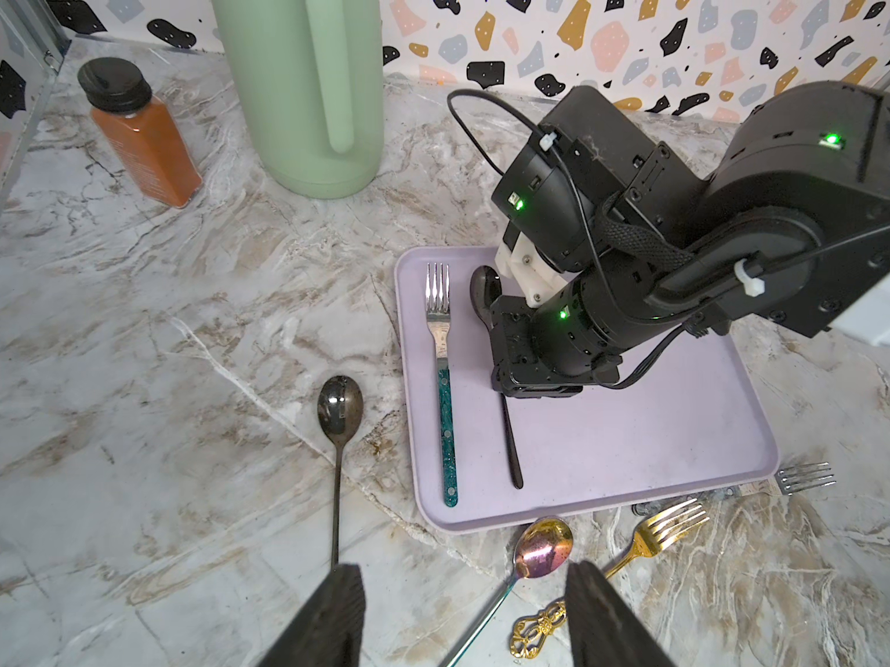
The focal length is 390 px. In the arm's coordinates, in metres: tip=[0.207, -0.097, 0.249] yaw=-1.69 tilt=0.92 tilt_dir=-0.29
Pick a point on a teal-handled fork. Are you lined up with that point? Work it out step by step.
Teal-handled fork: at (438, 317)
Going straight down, the gripper lands at: (405, 559)
Gap right in the image ~ 0.020 m
Gap up in the image ~ 0.202 m
Image right, in the arm's axes = (cos(yaw), sin(yaw)) = (cos(-1.69), sin(-1.69)) = (-0.119, -0.993)
Image up, in the arm's axes = (-sin(yaw), cos(yaw)) = (0.993, -0.119)
Move = gap right * image right + gap up * image up = 0.020 * (-0.119, -0.993) + 0.202 * (0.993, -0.119) = (0.198, -0.044) m
Target = tip + move = (0.207, -0.097) + (0.198, -0.044) = (0.405, -0.141) m
Length of the move = sqrt(0.198**2 + (-0.044)**2) = 0.203 m
Lined up (within 0.02 m)? 0.203 >= 0.02, so no
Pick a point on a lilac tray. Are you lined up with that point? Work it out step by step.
Lilac tray: at (674, 436)
Going straight down, the gripper lands at: (405, 559)
Gap right in the image ~ 0.264 m
Gap up in the image ~ 0.102 m
Image right, in the arm's axes = (cos(yaw), sin(yaw)) = (cos(-1.69), sin(-1.69)) = (-0.119, -0.993)
Image up, in the arm's axes = (-sin(yaw), cos(yaw)) = (0.993, -0.119)
Move = gap right * image right + gap up * image up = 0.264 * (-0.119, -0.993) + 0.102 * (0.993, -0.119) = (0.070, -0.274) m
Target = tip + move = (0.207, -0.097) + (0.070, -0.274) = (0.277, -0.371) m
Length of the move = sqrt(0.070**2 + (-0.274)**2) = 0.283 m
Lined up (within 0.02 m)? 0.283 >= 0.02, so no
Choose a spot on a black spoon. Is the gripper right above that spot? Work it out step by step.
Black spoon: at (485, 288)
Going straight down, the gripper lands at: (405, 559)
Gap right in the image ~ 0.061 m
Gap up in the image ~ 0.223 m
Image right, in the arm's axes = (cos(yaw), sin(yaw)) = (cos(-1.69), sin(-1.69)) = (-0.119, -0.993)
Image up, in the arm's axes = (-sin(yaw), cos(yaw)) = (0.993, -0.119)
Move = gap right * image right + gap up * image up = 0.061 * (-0.119, -0.993) + 0.223 * (0.993, -0.119) = (0.214, -0.087) m
Target = tip + move = (0.207, -0.097) + (0.214, -0.087) = (0.421, -0.184) m
Length of the move = sqrt(0.214**2 + (-0.087)**2) = 0.231 m
Lined up (within 0.02 m)? 0.231 >= 0.02, so no
